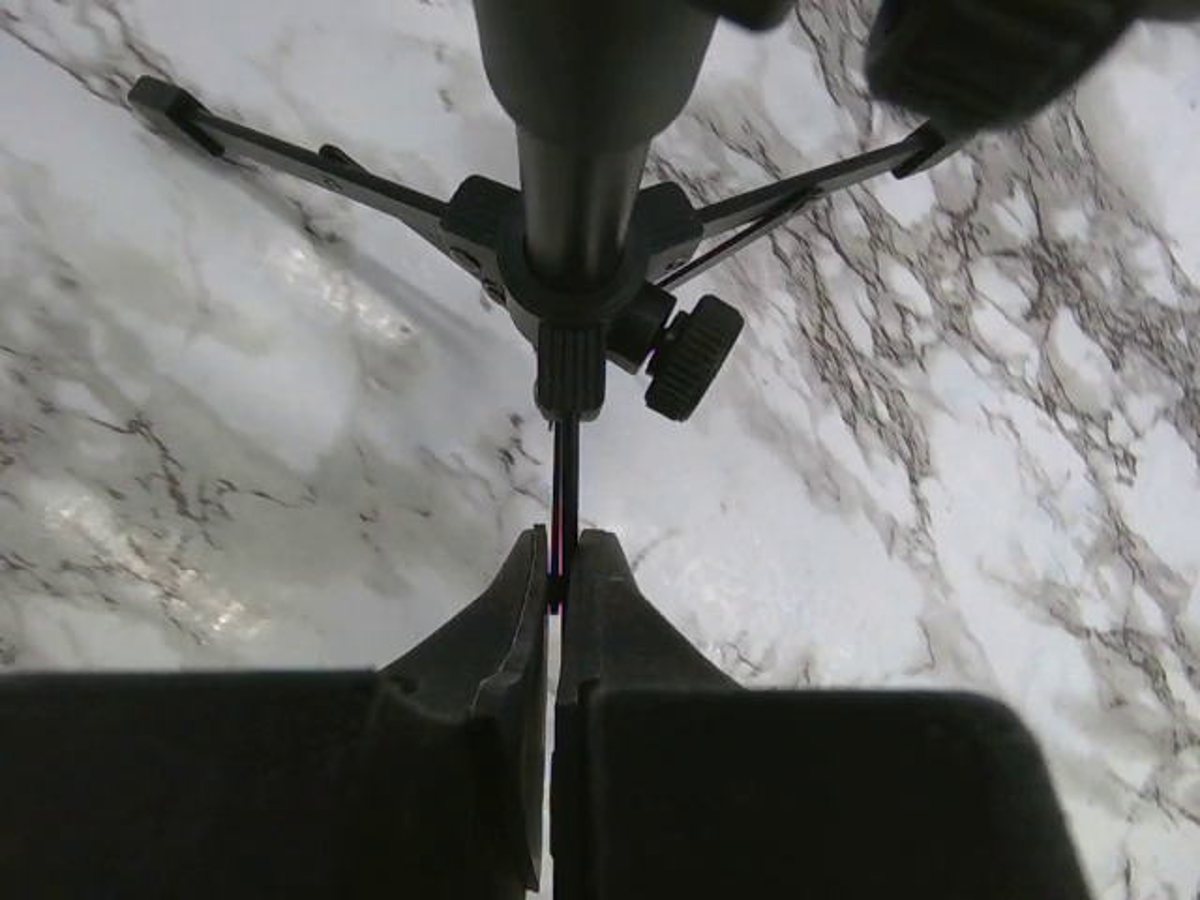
How far should the jaws open to grab the small knob at (698,342), in millimetres? No need to be exact. Answer in JSON. -> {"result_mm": 12}
Could you tell me how long the small knob at (698,342) is in the real world, in millimetres? No need to be exact. Answer in JSON. -> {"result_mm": 24}
How far back from the lens is the small knob at (698,342), in millimetres? No need to be exact. Answer in JSON. -> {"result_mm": 135}
